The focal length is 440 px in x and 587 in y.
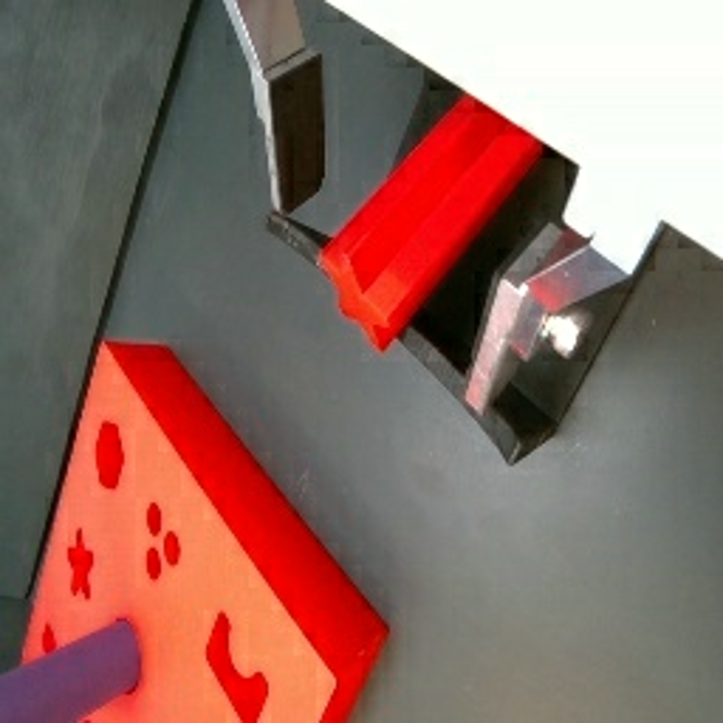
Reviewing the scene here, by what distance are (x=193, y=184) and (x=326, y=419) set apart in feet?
0.576

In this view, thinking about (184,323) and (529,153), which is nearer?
(529,153)

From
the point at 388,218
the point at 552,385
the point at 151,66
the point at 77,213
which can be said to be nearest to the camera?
the point at 388,218

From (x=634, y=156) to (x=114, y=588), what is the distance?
12.82 inches

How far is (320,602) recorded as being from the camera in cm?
22.2

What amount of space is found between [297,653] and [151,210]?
0.927 ft

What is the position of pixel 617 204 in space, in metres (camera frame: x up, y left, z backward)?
(0.023, -0.051, -0.084)

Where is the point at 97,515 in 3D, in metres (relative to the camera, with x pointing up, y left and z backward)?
(-0.077, 0.174, -0.299)

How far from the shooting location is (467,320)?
0.207 meters

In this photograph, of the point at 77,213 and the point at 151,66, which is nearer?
the point at 151,66

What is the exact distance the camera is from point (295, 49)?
0.122 meters

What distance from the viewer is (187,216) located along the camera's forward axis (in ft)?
1.084

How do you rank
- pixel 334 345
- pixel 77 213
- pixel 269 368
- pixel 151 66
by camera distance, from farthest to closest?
pixel 77 213
pixel 151 66
pixel 269 368
pixel 334 345

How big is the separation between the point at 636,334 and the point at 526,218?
5.7cm

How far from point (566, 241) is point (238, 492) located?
0.208 m

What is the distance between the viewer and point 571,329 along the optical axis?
0.183 meters

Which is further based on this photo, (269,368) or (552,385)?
(269,368)

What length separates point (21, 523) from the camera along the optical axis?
428mm

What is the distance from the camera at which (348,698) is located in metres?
0.226

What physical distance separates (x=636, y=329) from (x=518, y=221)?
58 mm

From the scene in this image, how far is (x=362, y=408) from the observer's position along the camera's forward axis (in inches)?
9.67

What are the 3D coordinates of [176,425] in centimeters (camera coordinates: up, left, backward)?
(-2.8, 10.9, -27.3)

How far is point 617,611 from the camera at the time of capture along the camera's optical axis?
0.179m
